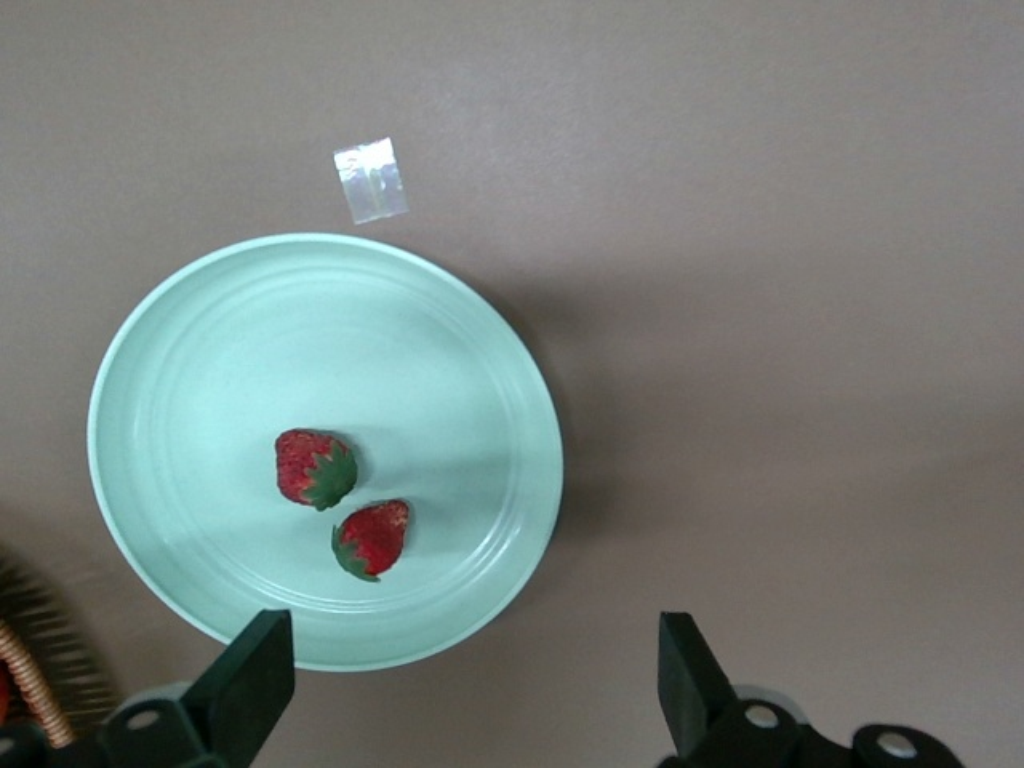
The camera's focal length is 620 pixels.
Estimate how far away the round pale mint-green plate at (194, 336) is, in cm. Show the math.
Actual size ≈ 20.0 cm
Opposite edges: (96, 376), (556, 524)
Size in the image = sqrt((556 - 96)^2 + (524 - 376)^2) = 483 px
Distance from the camera = focal length * actual size / size in the image = 620 * 20.0 / 483 = 25.7 cm
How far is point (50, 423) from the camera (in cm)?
27.9
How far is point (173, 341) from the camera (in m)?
0.257
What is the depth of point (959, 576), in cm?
31.0
